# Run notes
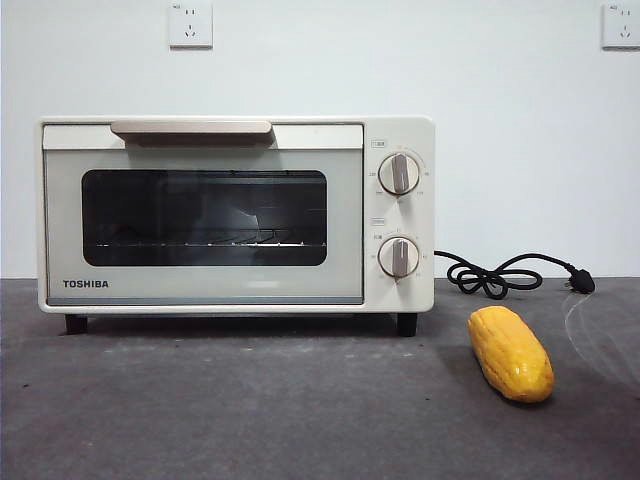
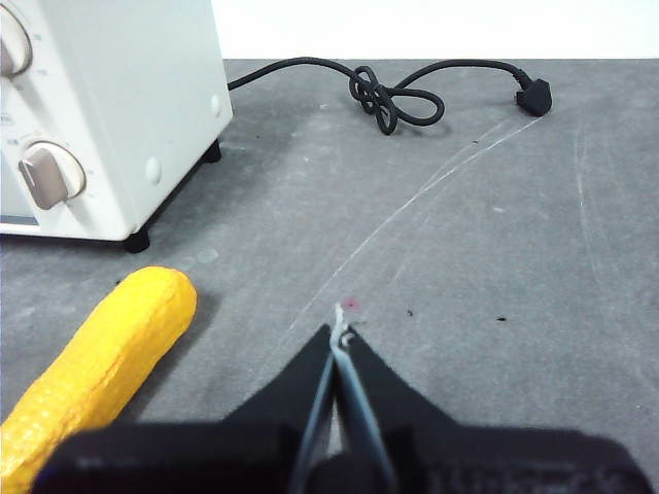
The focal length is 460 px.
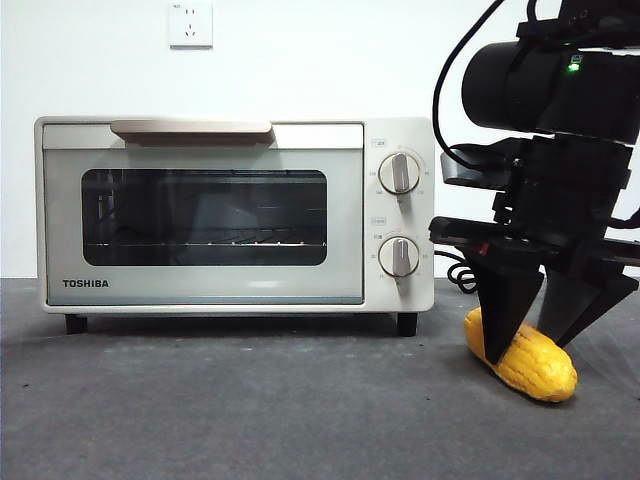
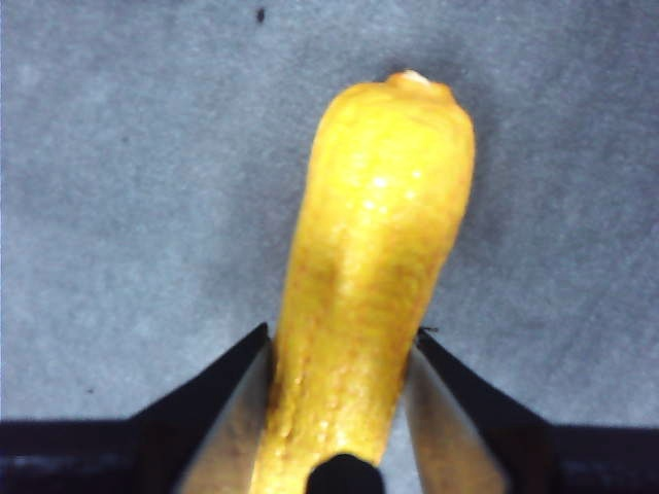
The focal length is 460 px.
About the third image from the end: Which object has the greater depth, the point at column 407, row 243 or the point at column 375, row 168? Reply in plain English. The point at column 375, row 168, it's more distant.
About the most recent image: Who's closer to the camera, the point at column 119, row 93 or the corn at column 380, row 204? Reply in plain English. the corn at column 380, row 204
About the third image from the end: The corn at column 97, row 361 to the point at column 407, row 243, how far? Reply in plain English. roughly 20.9 centimetres
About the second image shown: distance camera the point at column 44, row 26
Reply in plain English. I'd estimate 22.4 centimetres.
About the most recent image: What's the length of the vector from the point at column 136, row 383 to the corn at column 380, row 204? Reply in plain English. approx 11.0 centimetres
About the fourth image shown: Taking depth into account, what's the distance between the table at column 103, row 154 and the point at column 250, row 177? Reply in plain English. Roughly 4.8 centimetres in a straight line.
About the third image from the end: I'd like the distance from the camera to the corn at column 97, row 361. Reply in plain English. Its depth is about 21.8 centimetres.
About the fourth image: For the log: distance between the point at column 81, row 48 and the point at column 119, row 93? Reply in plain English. They're about 1.8 centimetres apart.
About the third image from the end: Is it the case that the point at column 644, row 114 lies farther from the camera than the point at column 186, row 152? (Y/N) Y
